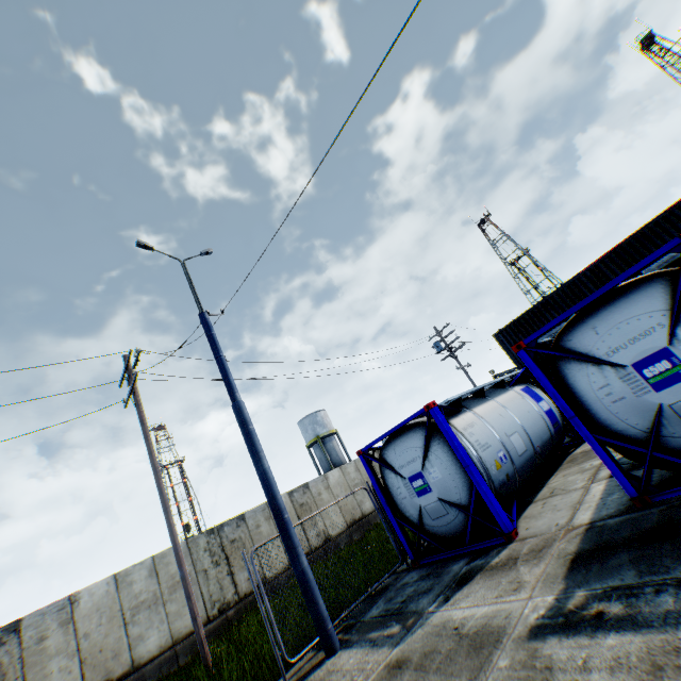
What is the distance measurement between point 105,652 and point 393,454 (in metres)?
11.3

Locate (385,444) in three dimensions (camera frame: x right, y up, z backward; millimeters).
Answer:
(1201, -2754, -9039)

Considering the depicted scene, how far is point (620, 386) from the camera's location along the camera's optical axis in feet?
17.4

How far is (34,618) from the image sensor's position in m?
10.3

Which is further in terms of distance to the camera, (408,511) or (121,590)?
(121,590)

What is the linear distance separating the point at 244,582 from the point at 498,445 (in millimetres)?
11921

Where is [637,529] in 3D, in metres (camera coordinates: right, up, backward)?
(4.06, -2.58, -4.65)

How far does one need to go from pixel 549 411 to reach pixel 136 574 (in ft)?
50.5

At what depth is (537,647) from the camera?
140 inches

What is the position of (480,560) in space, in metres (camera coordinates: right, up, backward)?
(2.68, -4.21, -6.53)

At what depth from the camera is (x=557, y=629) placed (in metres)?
3.65

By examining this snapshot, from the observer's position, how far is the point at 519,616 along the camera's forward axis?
13.8 ft

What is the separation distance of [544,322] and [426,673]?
18505 mm

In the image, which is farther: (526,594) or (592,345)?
(592,345)

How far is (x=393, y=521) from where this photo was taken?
8766 millimetres

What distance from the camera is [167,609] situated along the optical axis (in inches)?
475

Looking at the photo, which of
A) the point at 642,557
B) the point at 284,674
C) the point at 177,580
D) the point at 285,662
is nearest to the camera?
the point at 642,557

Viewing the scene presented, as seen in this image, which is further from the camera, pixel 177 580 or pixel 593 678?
pixel 177 580

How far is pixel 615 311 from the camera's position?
538 centimetres

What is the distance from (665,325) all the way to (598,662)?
171 inches

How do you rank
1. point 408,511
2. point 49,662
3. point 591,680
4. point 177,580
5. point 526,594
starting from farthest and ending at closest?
point 177,580 → point 49,662 → point 408,511 → point 526,594 → point 591,680

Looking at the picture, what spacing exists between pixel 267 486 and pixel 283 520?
2.42 ft

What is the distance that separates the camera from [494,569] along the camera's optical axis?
5.82 m
